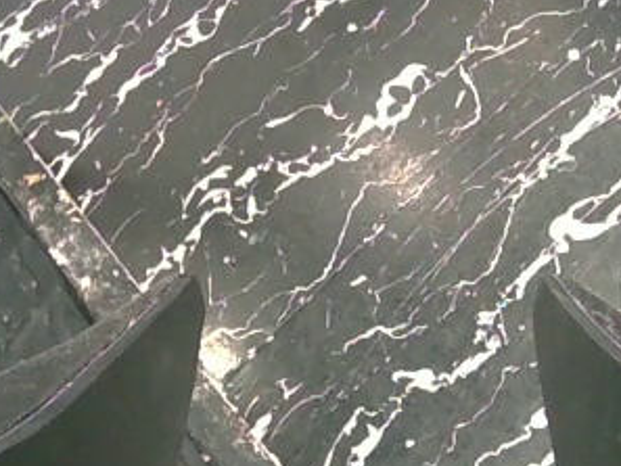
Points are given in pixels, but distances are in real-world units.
Work out how far the spot at pixel (53, 101) is from the spot at pixel (492, 44).

0.301 meters

Estimate the extra distance from the camera to the spot at pixel (134, 170) compared with the spot at pixel (369, 448).

0.126 meters

How far are the spot at pixel (588, 78) and the spot at pixel (134, 170) from each other?

0.274 meters

At what distance from the camera does the spot at pixel (346, 435) appear?

0.393 meters

Depth-wise, which is further back, the spot at pixel (588, 78) or the spot at pixel (126, 278)?

The spot at pixel (126, 278)

Say which is more distant from the camera: the spot at pixel (53, 101) or the spot at pixel (492, 44).

The spot at pixel (53, 101)

